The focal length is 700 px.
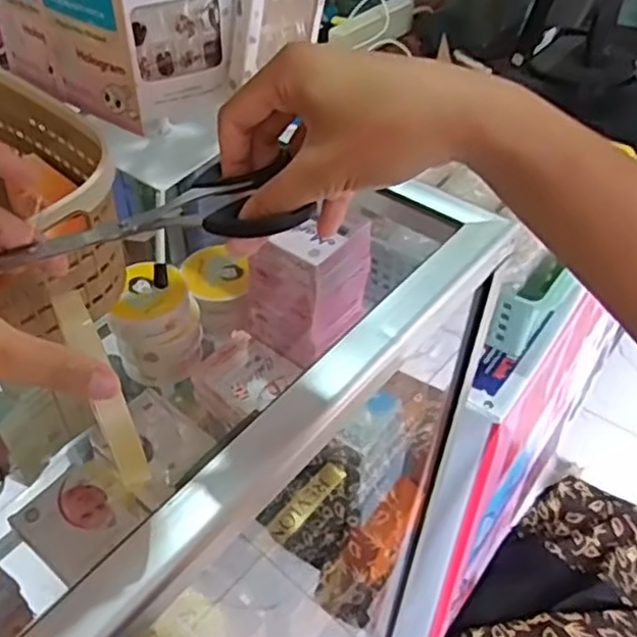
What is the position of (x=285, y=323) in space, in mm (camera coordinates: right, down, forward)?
(-30, 4, 616)

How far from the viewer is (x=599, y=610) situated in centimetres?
133.2

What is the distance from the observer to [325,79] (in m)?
0.28

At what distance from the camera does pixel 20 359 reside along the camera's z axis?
256 millimetres

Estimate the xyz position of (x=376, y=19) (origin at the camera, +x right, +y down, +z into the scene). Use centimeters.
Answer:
(9.1, -48.2, 114.4)

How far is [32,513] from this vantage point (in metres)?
0.55

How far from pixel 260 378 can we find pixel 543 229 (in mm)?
378

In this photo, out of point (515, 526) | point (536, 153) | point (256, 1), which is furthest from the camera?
point (515, 526)

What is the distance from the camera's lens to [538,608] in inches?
52.57

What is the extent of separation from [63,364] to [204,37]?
25.0 cm

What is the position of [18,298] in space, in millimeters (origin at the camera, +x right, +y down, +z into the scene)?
(-163, -11, 366)

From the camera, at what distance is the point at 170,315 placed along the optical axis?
62.9cm

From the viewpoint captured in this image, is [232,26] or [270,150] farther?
[232,26]

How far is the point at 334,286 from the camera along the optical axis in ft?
1.94

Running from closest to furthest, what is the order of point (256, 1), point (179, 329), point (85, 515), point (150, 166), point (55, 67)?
point (256, 1) → point (55, 67) → point (150, 166) → point (85, 515) → point (179, 329)

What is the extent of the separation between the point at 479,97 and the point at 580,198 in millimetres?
52

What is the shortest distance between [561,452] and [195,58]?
4.428 feet

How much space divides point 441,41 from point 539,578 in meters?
0.99

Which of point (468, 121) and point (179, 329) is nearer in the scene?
point (468, 121)

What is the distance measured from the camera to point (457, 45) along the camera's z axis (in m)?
1.22

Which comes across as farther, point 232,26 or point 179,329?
point 179,329

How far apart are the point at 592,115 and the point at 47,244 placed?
3.178ft

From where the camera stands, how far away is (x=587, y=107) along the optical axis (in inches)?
42.64
